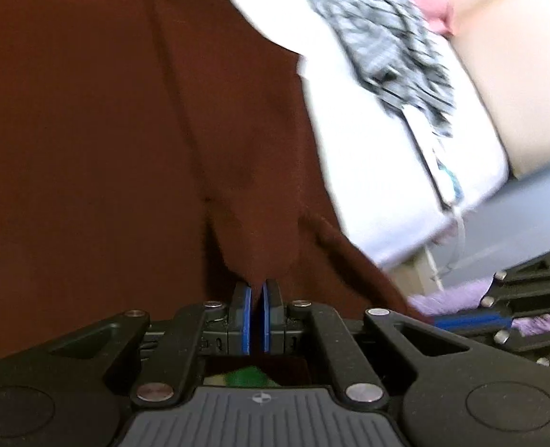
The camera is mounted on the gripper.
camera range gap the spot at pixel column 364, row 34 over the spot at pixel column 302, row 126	12 cm.
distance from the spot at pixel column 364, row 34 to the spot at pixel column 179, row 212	36 cm.
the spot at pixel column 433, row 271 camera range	110 cm.
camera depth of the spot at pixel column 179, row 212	21 cm.
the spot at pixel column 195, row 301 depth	20 cm.
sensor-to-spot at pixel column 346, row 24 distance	41 cm.
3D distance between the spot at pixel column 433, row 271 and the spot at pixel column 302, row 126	98 cm.
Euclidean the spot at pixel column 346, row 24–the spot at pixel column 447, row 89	17 cm.
